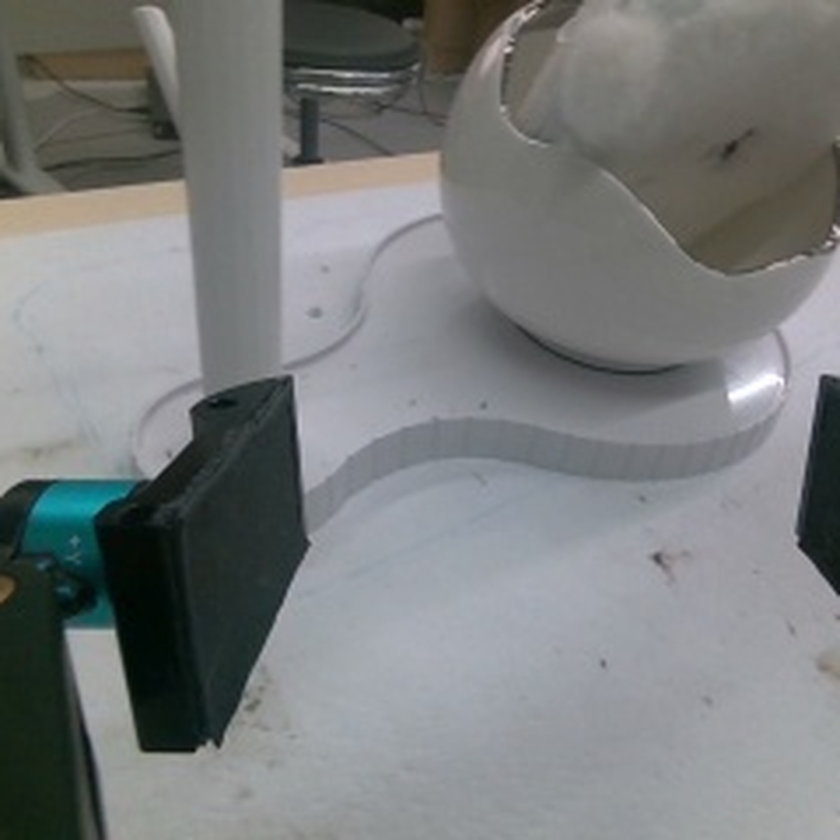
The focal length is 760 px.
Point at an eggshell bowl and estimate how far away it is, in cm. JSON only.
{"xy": [642, 306], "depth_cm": 22.2}
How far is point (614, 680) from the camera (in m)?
0.185
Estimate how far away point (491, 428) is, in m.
0.236
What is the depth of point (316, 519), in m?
0.204
